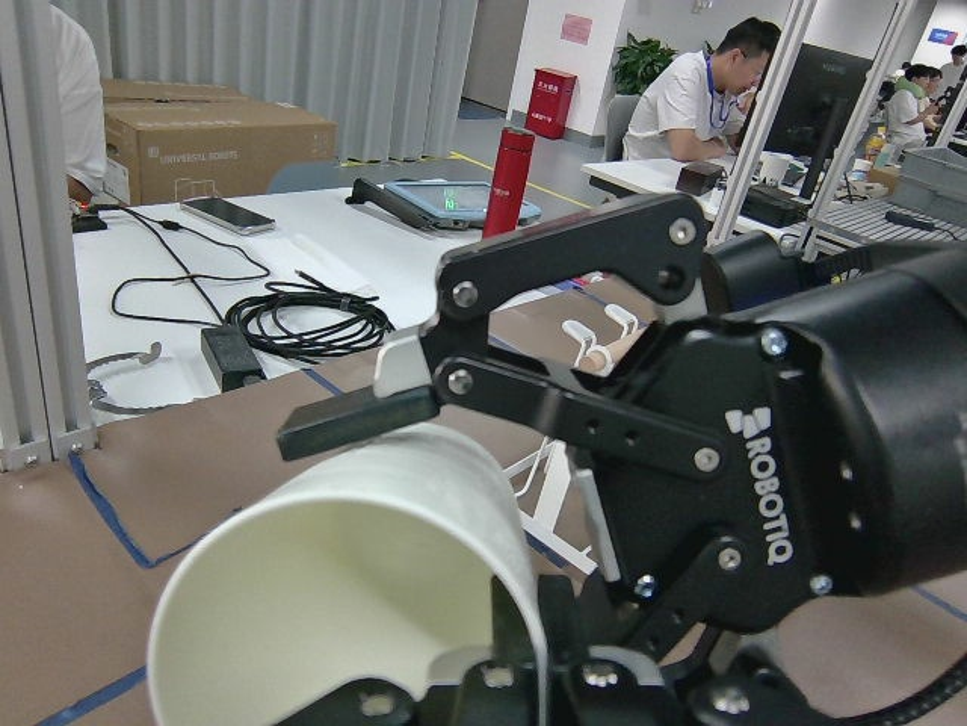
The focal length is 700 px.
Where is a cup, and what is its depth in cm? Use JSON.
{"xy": [354, 575], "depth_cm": 19.4}
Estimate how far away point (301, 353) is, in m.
0.875
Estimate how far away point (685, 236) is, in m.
0.152
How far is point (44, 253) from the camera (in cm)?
45.9
